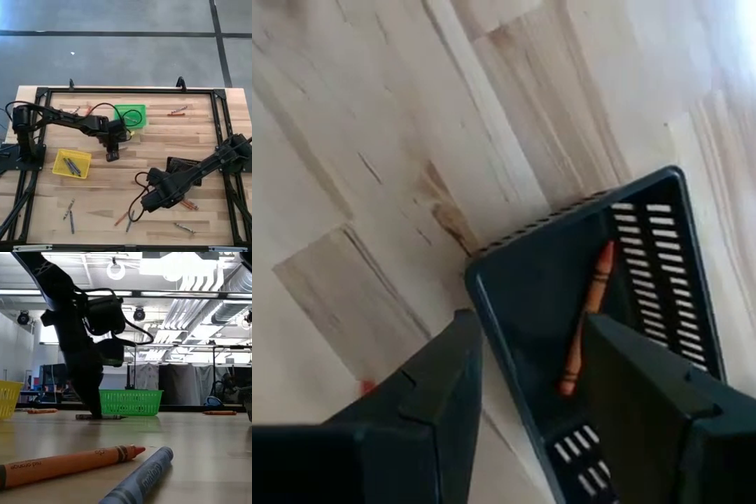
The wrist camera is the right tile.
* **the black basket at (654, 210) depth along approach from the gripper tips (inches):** 4.9
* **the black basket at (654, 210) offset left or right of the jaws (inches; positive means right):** +2.7
